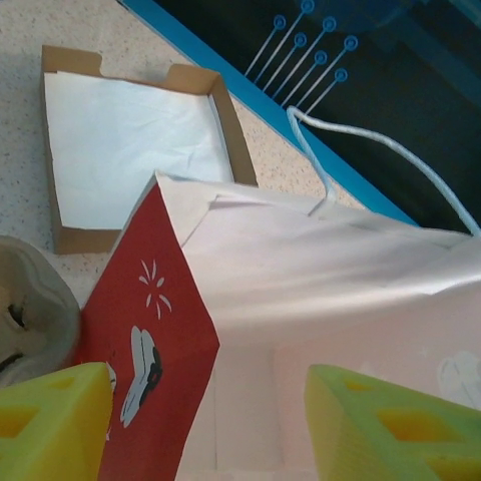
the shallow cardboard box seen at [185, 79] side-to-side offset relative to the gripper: 0.030 meters to the left.
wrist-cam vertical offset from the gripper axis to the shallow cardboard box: 0.031 meters up.
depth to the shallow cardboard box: 0.476 meters.
